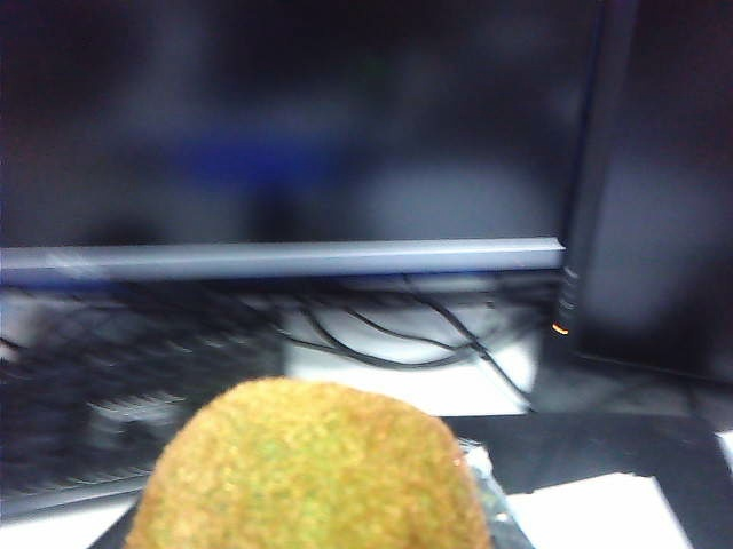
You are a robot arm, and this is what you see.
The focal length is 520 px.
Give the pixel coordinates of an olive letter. Not visible
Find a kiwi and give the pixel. (308, 469)
